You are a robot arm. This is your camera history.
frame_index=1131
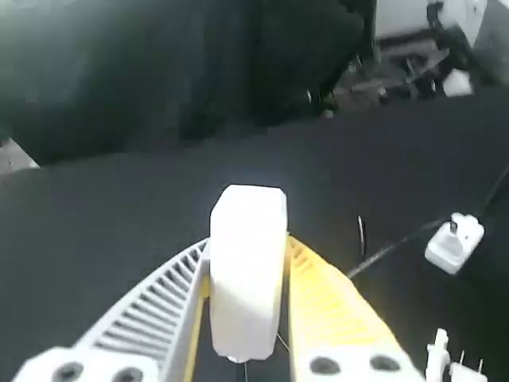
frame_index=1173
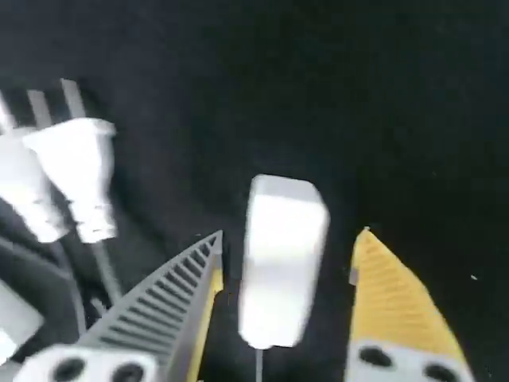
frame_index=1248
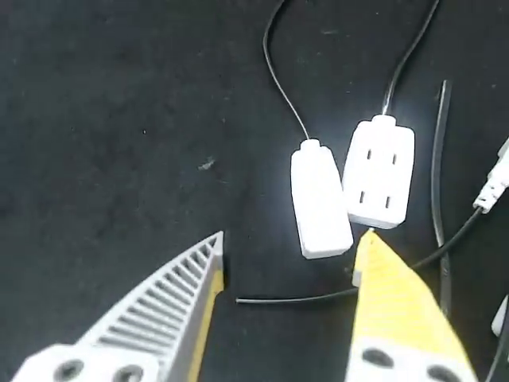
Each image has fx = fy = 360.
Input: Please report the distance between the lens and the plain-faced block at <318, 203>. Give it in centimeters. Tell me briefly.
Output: That's 15.5cm.
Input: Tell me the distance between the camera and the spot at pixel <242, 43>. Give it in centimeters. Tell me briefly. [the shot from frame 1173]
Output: 11.6cm or so.
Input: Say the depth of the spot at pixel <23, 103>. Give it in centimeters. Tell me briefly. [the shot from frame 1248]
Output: Depth: 20.7cm.
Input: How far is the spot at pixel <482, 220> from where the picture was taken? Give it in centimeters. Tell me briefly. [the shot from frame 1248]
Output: 17.4cm.
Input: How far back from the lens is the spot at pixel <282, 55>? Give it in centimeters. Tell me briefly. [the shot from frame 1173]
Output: Maybe 11.6cm.
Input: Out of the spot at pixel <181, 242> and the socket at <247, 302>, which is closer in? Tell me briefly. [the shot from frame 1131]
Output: It's the socket at <247, 302>.
